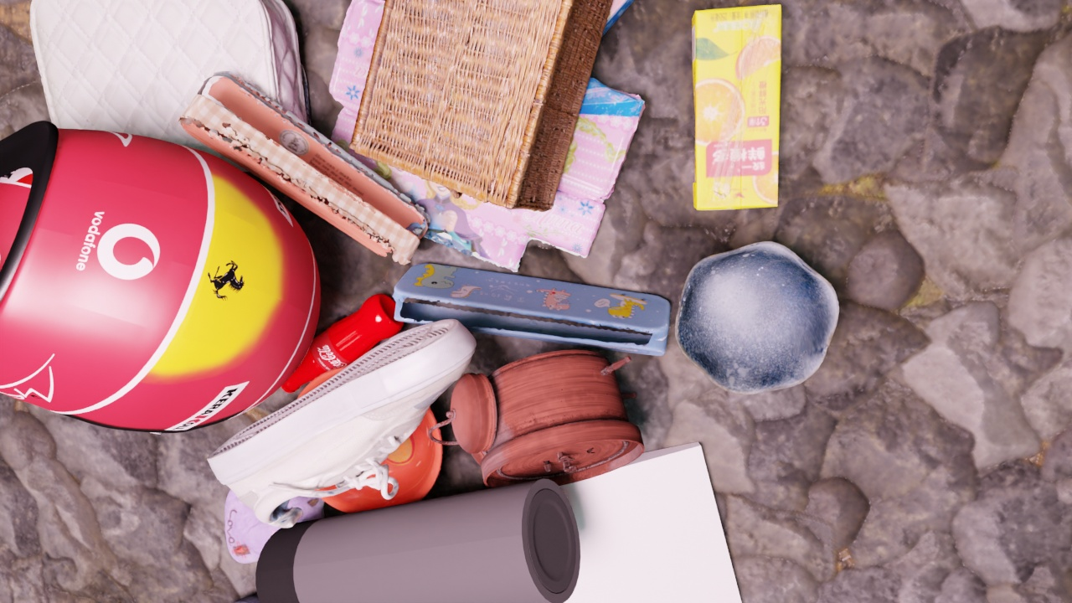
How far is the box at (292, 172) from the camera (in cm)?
56.0
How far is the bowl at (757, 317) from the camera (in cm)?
55.7
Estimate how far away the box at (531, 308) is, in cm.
58.0
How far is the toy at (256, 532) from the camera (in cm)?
67.4
